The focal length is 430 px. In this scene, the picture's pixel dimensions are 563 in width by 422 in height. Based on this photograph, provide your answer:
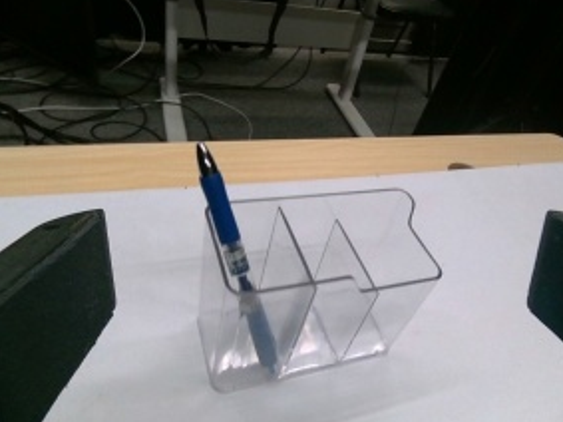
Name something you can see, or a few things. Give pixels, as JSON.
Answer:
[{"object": "clear plastic organizer", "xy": [319, 285]}, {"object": "blue pen", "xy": [233, 267]}]

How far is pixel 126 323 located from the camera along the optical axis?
0.283 meters

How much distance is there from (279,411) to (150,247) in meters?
0.155

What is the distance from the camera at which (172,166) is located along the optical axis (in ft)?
1.437

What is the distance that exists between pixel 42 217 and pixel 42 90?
4.758 ft

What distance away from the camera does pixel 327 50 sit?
2.300 meters

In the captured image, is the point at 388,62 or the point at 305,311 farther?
the point at 388,62

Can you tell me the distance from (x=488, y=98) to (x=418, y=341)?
1313 mm

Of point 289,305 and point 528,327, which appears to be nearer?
point 289,305

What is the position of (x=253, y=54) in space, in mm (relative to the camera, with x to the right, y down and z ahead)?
(-135, -759, 2121)

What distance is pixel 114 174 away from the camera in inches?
16.26

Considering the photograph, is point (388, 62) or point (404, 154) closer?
point (404, 154)

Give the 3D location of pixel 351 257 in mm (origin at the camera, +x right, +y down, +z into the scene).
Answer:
(42, 28, 258)

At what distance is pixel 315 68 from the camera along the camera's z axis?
2124 millimetres

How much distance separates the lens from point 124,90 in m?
1.652

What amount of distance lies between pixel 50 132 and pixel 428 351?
1410mm

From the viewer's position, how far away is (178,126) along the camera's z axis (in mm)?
1513

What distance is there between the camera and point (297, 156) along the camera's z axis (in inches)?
18.72
